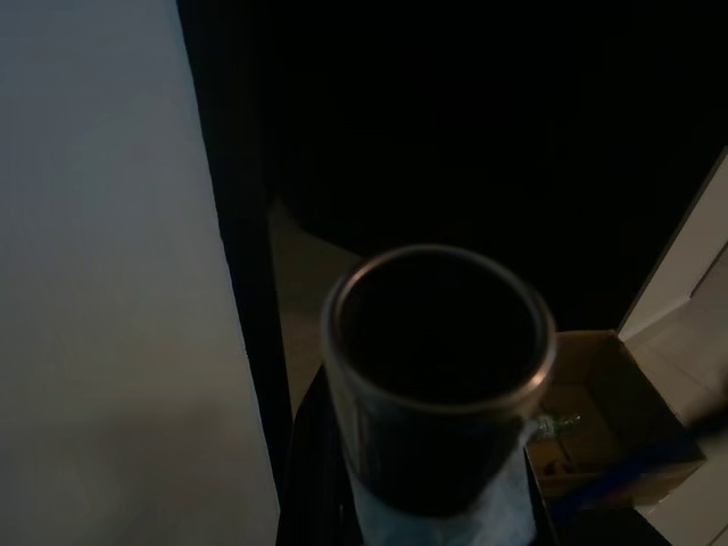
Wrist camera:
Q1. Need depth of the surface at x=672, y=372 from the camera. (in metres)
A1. 1.057m

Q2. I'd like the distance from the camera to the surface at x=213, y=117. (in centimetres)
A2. 28.7cm

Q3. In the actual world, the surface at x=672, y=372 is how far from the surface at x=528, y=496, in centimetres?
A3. 122.8cm

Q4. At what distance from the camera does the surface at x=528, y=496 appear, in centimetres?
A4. 7.1cm

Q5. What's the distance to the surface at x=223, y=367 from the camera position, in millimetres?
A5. 423mm

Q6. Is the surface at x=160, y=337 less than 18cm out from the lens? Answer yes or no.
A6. No

